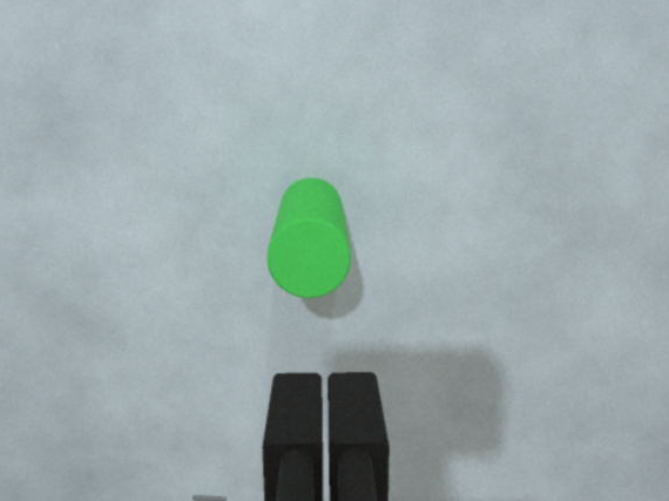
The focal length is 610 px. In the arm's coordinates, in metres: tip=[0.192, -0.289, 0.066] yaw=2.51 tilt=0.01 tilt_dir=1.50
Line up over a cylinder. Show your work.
Cylinder: pixel (309, 241)
Spot straight below the gripper: (322, 258)
Error right in the picture ≈ -0.004 m
Error up in the picture ≈ 0.007 m
Picture right, in the arm's axes = (cos(yaw), sin(yaw)) = (cos(2.51), sin(2.51)) = (-0.807, 0.590)
Picture up, in the arm's axes = (-sin(yaw), cos(yaw)) = (-0.590, -0.807)
Move = error right × picture right + error up × picture up = -0.004 × (-0.807, 0.590) + 0.007 × (-0.590, -0.807) = (-0.001, -0.008) m
Target = tip + move = (0.192, -0.289) + (-0.001, -0.008) = (0.191, -0.297) m
Distance to move = √((-0.001)² + (-0.008)²) = 0.008 m
Lined up before the move (within 0.02 m)? 0.008 < 0.02, so yes
